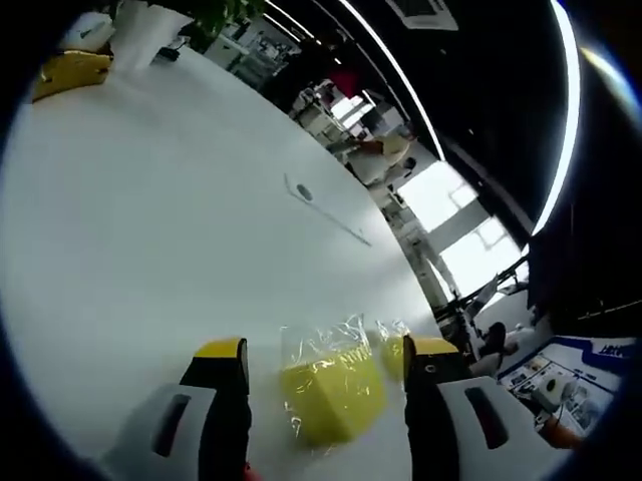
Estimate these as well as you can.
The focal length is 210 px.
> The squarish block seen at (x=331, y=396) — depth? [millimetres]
It's 117 millimetres away.
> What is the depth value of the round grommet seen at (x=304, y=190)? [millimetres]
I'd say 410 millimetres.
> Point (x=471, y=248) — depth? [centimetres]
408.5 centimetres.
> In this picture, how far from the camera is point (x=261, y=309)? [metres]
0.171 metres, roughly.
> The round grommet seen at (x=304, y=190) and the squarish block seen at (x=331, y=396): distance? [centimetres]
Around 36.0 centimetres.
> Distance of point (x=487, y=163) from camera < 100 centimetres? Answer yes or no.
No
